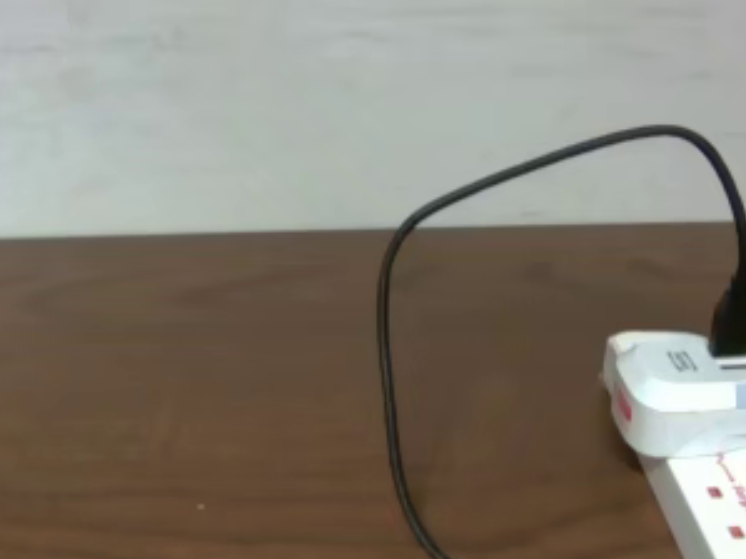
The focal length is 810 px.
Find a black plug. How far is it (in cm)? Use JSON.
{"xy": [732, 328], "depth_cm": 33.9}
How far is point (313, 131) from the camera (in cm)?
58.1
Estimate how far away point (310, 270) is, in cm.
55.7
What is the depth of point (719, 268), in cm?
53.6
